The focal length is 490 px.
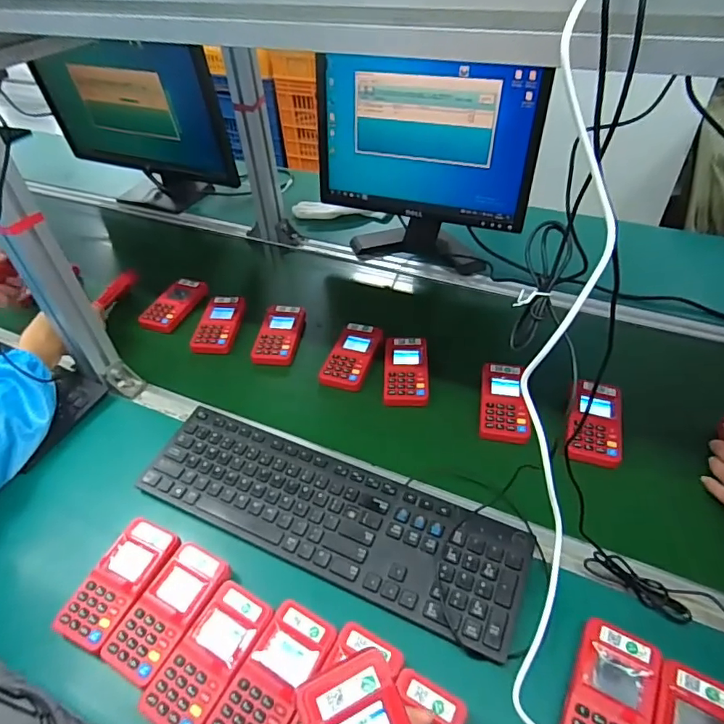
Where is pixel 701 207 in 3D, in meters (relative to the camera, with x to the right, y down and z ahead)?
(0.829, -0.377, 1.207)

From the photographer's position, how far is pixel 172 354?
0.773 m

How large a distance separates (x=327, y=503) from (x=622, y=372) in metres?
0.589

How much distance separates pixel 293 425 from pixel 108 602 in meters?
0.324

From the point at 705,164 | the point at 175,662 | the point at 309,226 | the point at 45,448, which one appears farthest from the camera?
the point at 705,164

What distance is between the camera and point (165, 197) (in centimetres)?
114.8

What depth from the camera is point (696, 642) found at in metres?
0.437

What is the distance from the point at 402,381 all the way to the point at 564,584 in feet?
1.014

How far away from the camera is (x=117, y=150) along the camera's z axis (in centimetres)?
111.8

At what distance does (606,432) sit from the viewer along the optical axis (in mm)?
599

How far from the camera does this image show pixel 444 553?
1.623ft

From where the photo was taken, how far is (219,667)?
434 mm

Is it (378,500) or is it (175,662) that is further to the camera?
(378,500)

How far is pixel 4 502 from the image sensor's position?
1.905ft

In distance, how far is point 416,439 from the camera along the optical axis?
688 millimetres

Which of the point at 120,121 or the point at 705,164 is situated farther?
the point at 705,164

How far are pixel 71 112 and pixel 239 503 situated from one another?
1.005m

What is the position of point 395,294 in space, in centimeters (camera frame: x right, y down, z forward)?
(7.5, -15.1, 109.7)

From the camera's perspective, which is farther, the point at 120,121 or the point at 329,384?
the point at 120,121

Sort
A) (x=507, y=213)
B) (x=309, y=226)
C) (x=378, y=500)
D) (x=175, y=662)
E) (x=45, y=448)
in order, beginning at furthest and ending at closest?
(x=309, y=226), (x=507, y=213), (x=45, y=448), (x=378, y=500), (x=175, y=662)

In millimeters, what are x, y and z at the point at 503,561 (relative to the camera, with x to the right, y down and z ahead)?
(139, 196, 485)

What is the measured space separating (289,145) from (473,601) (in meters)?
1.772

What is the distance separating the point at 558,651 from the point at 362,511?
8.78 inches
